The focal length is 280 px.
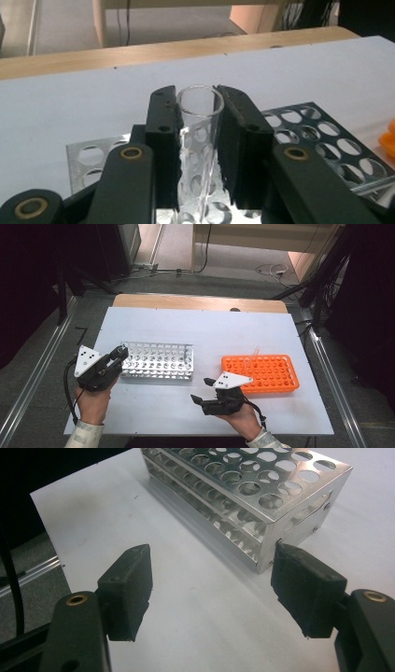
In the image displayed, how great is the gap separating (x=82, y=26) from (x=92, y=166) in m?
2.122

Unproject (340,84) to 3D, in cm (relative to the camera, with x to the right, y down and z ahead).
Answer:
(23.2, -4.5, 48.3)

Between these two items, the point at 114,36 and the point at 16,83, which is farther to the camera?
the point at 114,36

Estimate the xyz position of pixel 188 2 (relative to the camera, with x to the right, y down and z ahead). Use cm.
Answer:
(-5.4, -61.4, 157.6)

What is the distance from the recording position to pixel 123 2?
146.0 cm

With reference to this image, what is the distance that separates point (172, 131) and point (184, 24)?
2192mm

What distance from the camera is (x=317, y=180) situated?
0.067 meters

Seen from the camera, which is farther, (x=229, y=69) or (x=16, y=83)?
(x=229, y=69)

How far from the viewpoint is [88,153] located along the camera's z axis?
21.4 centimetres

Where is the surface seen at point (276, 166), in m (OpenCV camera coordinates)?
(0.020, 0.014, 0.075)

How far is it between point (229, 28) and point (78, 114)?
6.624 feet

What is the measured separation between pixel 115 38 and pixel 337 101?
59.50 inches

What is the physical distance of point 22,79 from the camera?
37.8cm

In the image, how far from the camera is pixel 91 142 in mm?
214

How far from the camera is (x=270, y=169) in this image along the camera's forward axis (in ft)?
0.260

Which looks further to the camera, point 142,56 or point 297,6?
point 297,6

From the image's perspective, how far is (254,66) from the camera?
0.492m

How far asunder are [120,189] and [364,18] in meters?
1.573

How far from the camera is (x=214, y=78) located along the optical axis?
0.447 metres

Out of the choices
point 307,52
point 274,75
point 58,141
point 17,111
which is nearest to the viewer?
point 58,141

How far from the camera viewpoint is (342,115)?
0.417m

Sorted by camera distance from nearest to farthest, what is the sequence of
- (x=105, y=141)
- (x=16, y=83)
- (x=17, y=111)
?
1. (x=105, y=141)
2. (x=17, y=111)
3. (x=16, y=83)

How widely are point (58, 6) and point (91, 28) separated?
538 mm
